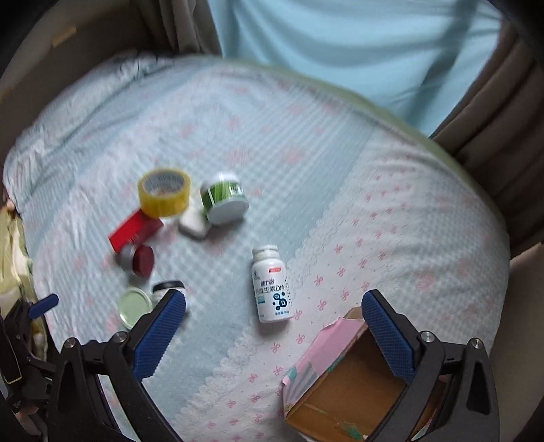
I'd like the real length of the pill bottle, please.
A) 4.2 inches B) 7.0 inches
A
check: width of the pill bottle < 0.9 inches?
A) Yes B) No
B
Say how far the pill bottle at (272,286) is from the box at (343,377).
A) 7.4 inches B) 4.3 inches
A
